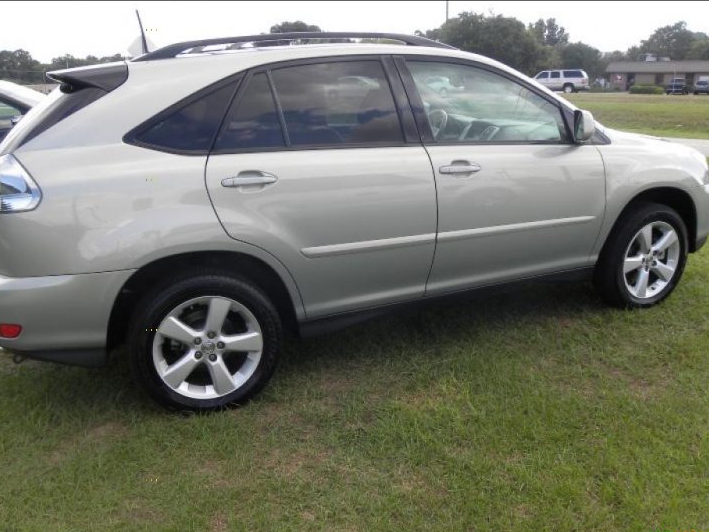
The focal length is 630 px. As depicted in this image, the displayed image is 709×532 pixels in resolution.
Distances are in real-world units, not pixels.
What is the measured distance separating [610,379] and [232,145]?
221cm

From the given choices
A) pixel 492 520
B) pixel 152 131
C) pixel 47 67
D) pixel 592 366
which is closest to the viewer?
pixel 492 520

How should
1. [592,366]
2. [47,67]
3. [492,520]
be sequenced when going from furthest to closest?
[47,67], [592,366], [492,520]

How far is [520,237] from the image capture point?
3.53m

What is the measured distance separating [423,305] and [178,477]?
1.56 meters

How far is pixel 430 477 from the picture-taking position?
8.20ft

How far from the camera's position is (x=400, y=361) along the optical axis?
3.47 metres

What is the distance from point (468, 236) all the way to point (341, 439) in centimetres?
128

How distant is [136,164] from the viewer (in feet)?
8.83

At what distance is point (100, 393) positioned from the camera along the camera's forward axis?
10.5 feet

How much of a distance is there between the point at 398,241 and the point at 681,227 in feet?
6.91

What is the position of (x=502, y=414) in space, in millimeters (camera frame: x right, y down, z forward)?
(682, 684, 2896)

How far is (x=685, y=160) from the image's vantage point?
13.4ft

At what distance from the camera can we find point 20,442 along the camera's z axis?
2771 mm

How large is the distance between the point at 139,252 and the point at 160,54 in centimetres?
102

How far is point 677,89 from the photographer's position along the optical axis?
5746 cm

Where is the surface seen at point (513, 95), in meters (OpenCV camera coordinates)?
(0.91, -0.98, 3.66)

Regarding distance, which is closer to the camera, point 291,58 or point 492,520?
point 492,520

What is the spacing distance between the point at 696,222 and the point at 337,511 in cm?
318

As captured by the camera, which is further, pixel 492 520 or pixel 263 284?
pixel 263 284

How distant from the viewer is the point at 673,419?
2848 millimetres

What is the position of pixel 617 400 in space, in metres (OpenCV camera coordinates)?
(1.26, 0.64, 3.01)
